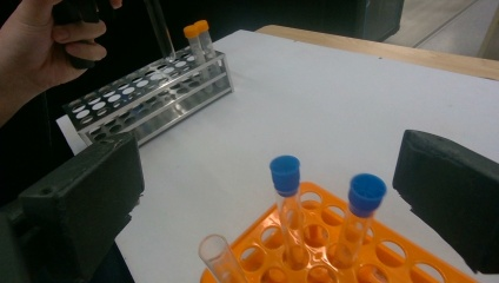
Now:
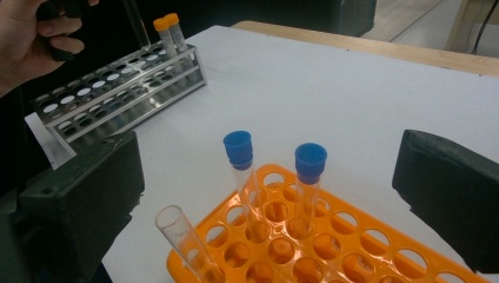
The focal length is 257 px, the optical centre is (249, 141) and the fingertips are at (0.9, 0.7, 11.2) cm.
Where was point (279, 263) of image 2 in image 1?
out of view
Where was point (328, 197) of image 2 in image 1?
[374, 225]
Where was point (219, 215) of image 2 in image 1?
[254, 235]
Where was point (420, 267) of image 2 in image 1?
out of view
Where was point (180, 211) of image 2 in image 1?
[225, 242]
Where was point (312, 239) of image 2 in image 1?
[355, 270]
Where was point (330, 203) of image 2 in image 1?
[374, 230]
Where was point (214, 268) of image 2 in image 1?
out of view
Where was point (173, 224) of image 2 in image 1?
[219, 257]
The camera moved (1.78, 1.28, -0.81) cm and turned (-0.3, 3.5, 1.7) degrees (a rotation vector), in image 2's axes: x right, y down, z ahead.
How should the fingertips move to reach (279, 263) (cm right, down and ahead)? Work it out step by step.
Same point in image 1: out of view, so can't triangulate
Estimated depth ≈ 17.4 cm
Right of the camera = (x - centre x) · depth / focal length = (279 - 249) · 17.4 / 257 = 2.0 cm
Down from the camera = (y - centre y) · depth / focal length = (263 - 141) · 17.4 / 257 = 8.3 cm
Offset = (right, down, depth) - fingertips = (2.0, 8.3, 17.4) - (0.9, 0.7, 11.2) = (1.1, 7.6, 6.2) cm
If I closed now, would that point be between the fingertips? no
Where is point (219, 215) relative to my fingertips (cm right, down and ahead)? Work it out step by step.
Same point in image 1: (254, 235)
Lens distortion: small
Without the rotation = (254, 235) rotated by (0.3, -3.5, -1.7) degrees = (241, 234)
Disparity in x = 241 - 219 = 22 px
Pixels from centre = 241 - 249 = -8 px
Depth = (focal length · move right - pixels from centre · move ahead) / disparity = (257 · 1.78 - (-8) · (-0.81)) / 22 = (457.46 - 6.48) / 22 = 450.98 / 22 = 20.5 cm
Right of the camera = (x - centre x) · depth / focal length = (219 - 249) · 20.5 / 257 = -2.4 cm
Down from the camera = (y - centre y) · depth / focal length = (215 - 141) · 20.5 / 257 = 5.9 cm
Offset = (right, down, depth) - fingertips = (-2.4, 5.9, 20.5) - (0.9, 0.7, 11.2) = (-3.3, 5.2, 9.3) cm
If I closed now, would that point be between the fingertips? no
